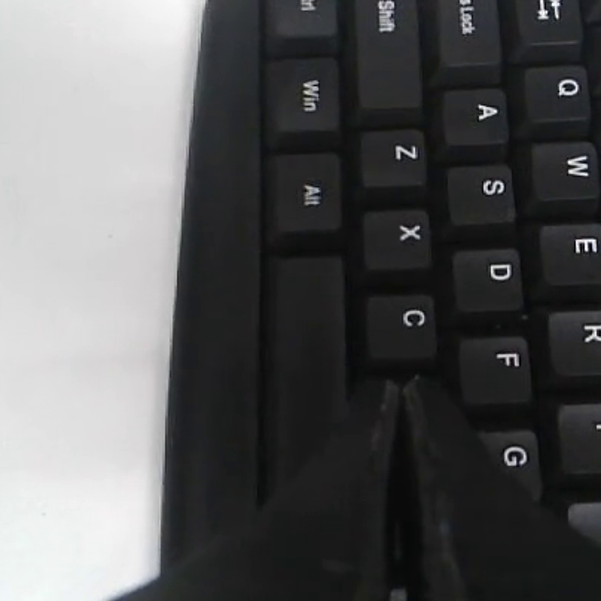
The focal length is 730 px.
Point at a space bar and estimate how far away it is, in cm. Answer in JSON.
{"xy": [305, 369], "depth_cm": 15.1}
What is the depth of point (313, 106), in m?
0.166
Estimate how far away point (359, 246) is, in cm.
15.8
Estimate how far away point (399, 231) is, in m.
0.158
